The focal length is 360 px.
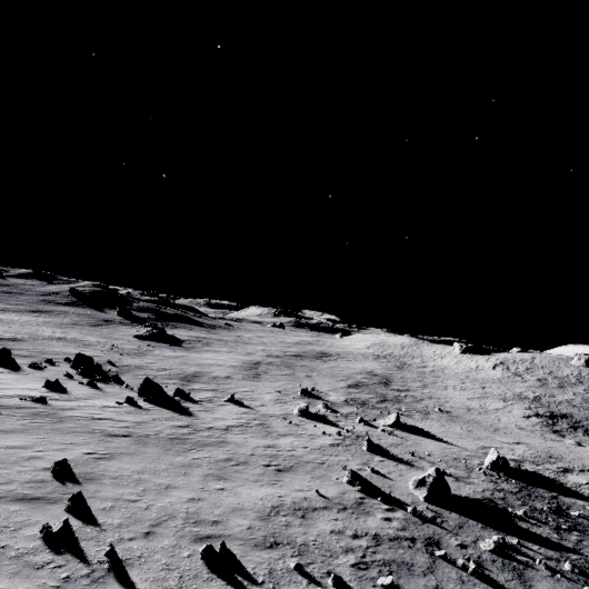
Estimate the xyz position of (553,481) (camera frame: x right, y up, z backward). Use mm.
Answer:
(13964, -10151, -20535)

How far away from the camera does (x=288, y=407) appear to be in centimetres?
2764

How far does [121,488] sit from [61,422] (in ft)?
22.5

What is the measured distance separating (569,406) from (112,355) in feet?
184

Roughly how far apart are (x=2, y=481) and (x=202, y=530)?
16.7 ft

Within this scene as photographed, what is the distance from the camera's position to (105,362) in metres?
34.1

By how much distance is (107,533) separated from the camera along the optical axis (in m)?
7.60

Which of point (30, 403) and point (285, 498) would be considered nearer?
point (285, 498)

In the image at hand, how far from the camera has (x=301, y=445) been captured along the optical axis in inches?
736

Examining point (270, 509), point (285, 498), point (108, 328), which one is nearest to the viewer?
point (270, 509)

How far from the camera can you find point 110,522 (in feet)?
26.4

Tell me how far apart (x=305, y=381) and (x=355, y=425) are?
16.2m

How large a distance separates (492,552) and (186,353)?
44.1m

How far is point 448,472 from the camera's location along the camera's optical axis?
60.4ft

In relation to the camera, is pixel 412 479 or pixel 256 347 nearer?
pixel 412 479

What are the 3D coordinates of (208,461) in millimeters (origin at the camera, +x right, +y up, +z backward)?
(-3301, -6339, -13623)

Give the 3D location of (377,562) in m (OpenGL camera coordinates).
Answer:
(2.04, -6.76, -9.42)

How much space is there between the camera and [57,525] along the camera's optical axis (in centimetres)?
719

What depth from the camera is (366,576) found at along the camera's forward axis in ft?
28.4

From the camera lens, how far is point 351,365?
64.9 metres

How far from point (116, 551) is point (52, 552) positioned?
1113 mm

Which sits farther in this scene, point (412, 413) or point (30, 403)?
point (412, 413)

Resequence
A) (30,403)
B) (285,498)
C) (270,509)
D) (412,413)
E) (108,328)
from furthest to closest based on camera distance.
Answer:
(108,328), (412,413), (30,403), (285,498), (270,509)
